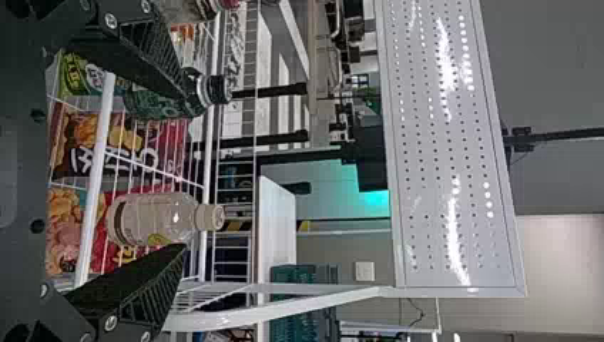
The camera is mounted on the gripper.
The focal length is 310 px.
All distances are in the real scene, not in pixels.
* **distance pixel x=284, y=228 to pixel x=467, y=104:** 112 cm.
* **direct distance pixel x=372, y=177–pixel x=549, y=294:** 131 cm.
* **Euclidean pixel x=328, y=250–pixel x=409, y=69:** 171 cm.
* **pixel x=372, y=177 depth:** 152 cm.
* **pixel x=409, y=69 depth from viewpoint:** 58 cm.
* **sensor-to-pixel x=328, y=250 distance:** 212 cm.
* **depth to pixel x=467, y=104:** 54 cm.
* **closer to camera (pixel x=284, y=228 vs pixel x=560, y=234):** Pixel x=284, y=228.
